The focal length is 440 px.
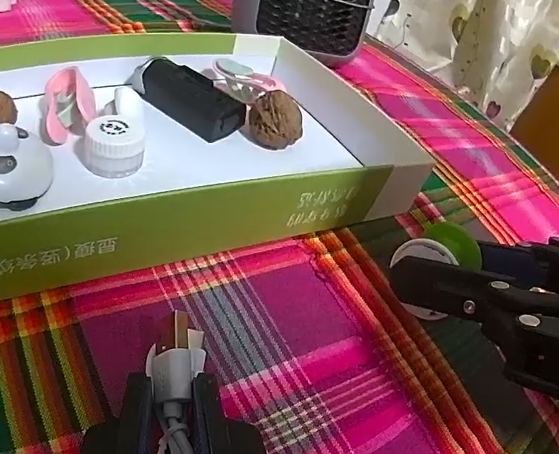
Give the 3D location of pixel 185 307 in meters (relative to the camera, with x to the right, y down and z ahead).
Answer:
(-0.032, 0.028, 0.147)

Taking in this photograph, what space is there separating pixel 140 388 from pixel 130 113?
0.14 meters

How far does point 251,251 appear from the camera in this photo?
0.18m

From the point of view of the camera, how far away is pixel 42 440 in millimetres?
98

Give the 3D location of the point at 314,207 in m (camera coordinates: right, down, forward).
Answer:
(0.014, -0.008, 0.179)

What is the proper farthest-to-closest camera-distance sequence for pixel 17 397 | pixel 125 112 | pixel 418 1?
pixel 418 1
pixel 125 112
pixel 17 397

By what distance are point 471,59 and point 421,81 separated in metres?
0.45

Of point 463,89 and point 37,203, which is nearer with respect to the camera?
point 37,203

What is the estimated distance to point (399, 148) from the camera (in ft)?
0.75

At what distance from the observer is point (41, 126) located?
0.20 m

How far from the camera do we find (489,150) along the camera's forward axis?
0.36 m

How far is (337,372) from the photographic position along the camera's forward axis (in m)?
0.15

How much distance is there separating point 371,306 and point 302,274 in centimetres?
3.2

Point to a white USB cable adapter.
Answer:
(174, 372)

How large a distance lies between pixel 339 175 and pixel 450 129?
0.794ft

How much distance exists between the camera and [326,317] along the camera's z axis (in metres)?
0.17

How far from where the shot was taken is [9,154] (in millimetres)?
147

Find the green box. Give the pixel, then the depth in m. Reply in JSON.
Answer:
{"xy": [99, 255], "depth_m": 0.133}

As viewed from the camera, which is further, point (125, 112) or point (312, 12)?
point (312, 12)
